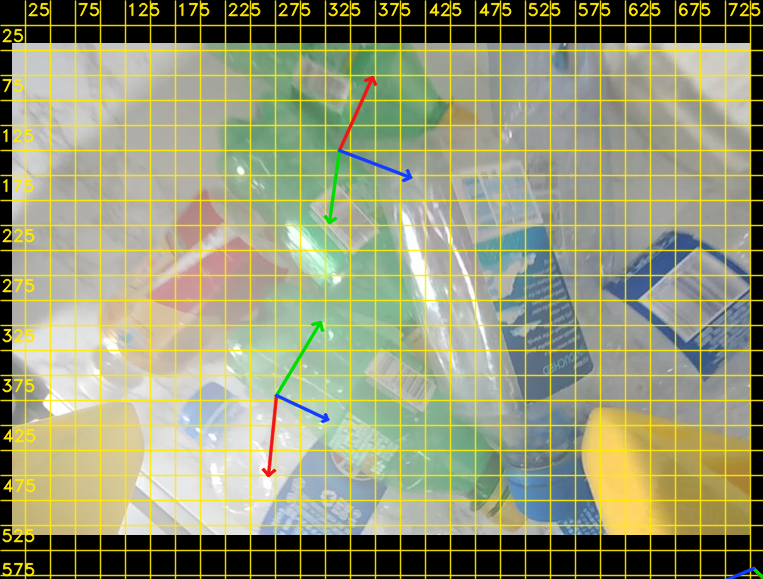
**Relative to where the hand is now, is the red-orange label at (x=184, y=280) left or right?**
left

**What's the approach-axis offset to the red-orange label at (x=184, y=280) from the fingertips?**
about 13.5 cm

